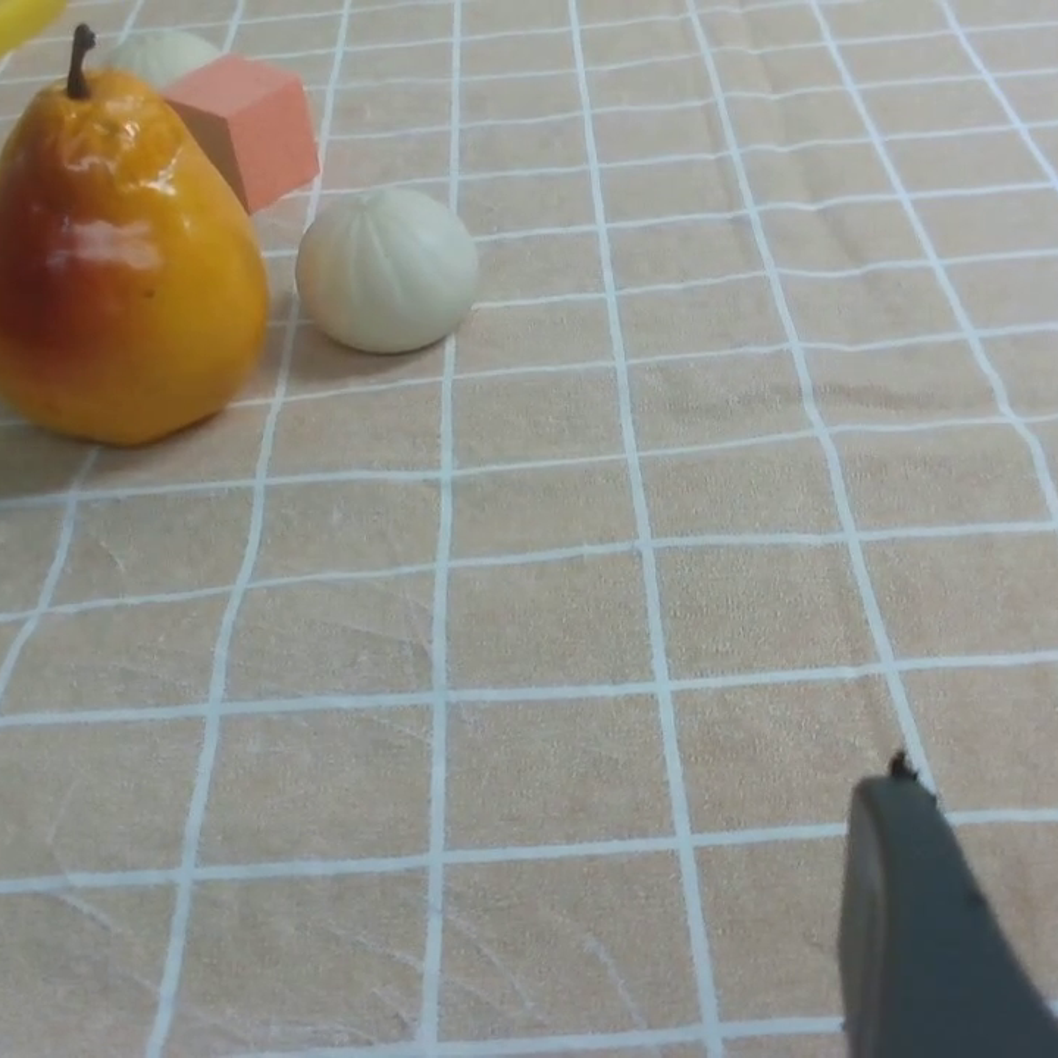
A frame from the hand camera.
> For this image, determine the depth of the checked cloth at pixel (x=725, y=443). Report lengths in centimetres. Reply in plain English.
The checked cloth at pixel (x=725, y=443) has a depth from the camera of 33.2 cm.
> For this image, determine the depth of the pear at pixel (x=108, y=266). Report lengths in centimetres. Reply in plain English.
The pear at pixel (x=108, y=266) has a depth from the camera of 30.8 cm.
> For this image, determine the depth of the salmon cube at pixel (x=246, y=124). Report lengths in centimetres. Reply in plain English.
The salmon cube at pixel (x=246, y=124) has a depth from the camera of 41.9 cm.
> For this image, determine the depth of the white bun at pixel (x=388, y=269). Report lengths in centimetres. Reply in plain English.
The white bun at pixel (x=388, y=269) has a depth from the camera of 35.7 cm.
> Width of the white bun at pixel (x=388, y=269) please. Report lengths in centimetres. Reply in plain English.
The physical width of the white bun at pixel (x=388, y=269) comes out to 5.1 cm.
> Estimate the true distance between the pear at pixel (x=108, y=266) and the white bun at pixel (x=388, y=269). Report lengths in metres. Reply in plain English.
A string stretched from the pear at pixel (x=108, y=266) to the white bun at pixel (x=388, y=269) would measure 0.078 m.
